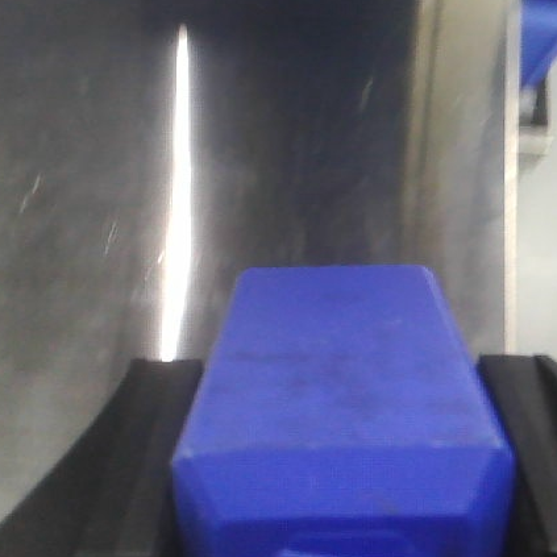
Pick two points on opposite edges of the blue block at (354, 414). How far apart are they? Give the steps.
Actual size ≈ 3.9 cm
Edge pixels: (190, 414), (494, 414)
Size in pixels = 494 − 190 = 304 px
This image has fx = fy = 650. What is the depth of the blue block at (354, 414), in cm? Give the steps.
Depth = focal length × actual size ÷ size in pixels = 650 × 3.9 ÷ 304 = 8.3 cm
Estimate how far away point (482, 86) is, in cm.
30.4
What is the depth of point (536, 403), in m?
0.095
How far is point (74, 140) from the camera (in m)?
0.301
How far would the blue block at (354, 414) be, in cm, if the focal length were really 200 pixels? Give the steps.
Depth = focal length × actual size ÷ size in pixels = 200 × 3.9 ÷ 304 = 2.6 cm
